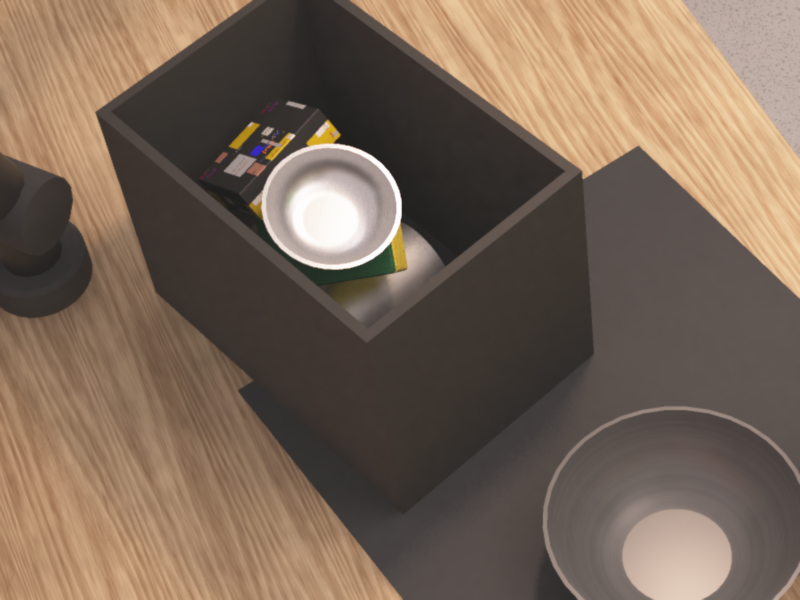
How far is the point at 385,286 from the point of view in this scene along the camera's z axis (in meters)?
1.621

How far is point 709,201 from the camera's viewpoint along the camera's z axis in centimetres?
172.6

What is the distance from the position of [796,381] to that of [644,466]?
0.145m

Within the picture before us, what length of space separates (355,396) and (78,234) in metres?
0.354

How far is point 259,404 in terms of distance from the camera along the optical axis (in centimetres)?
165.3

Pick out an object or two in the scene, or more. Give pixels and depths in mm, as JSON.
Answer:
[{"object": "bowl", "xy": [331, 206], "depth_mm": 1562}]

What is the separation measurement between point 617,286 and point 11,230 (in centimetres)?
47.4

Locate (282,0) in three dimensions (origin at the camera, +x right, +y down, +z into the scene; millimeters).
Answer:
(-89, -227, 1617)

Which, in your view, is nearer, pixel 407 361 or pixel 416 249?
pixel 407 361

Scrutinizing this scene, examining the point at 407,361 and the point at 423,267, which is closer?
the point at 407,361

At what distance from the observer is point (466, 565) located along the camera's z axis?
1.548 metres

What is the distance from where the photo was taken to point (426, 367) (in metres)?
1.478

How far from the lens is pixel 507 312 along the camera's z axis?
1513 millimetres

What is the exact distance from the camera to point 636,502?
1.556m

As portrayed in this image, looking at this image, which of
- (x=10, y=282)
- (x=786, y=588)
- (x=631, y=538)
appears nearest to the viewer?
(x=786, y=588)

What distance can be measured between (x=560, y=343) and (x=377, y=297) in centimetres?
14.3

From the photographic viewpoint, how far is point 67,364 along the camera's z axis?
1699 millimetres

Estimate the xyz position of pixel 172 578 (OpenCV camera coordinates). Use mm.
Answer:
(-167, 205, 1571)
